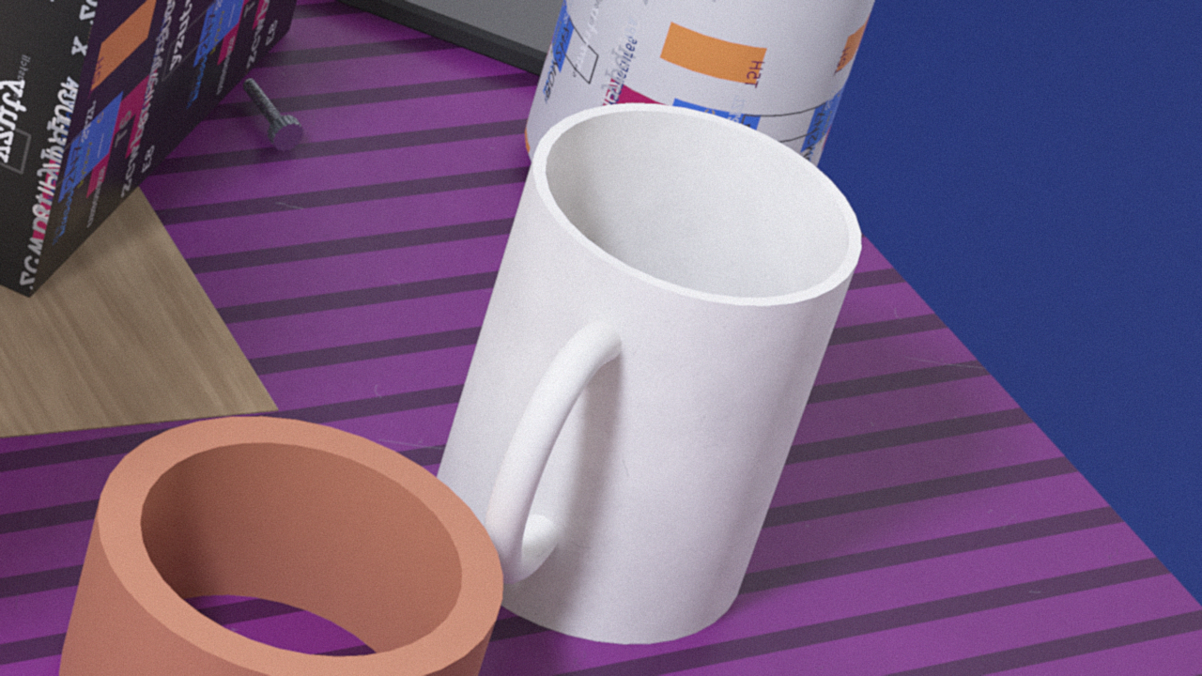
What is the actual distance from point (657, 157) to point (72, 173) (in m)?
0.154

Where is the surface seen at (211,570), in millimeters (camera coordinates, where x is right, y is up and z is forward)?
(-94, -56, 1042)

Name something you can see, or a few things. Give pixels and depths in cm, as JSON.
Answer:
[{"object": "mug", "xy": [641, 376], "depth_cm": 102.6}]

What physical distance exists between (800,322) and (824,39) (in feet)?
0.573

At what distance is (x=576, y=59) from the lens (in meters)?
1.202

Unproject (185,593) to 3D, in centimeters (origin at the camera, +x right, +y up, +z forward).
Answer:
(-10.1, -6.2, 104.3)

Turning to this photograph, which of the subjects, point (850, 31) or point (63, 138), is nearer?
point (63, 138)

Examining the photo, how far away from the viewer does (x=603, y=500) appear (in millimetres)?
1047

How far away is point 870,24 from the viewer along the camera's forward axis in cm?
311.0

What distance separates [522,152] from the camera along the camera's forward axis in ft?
4.079

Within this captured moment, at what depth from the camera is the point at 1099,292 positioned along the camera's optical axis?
114.16 inches

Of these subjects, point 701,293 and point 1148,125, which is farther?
point 1148,125

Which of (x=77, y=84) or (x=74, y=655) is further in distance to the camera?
(x=77, y=84)

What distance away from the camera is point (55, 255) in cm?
113.0

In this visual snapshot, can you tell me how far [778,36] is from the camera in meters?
1.174

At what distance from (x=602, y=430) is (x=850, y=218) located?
83mm

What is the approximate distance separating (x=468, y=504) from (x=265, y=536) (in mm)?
58

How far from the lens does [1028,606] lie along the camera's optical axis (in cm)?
113.1
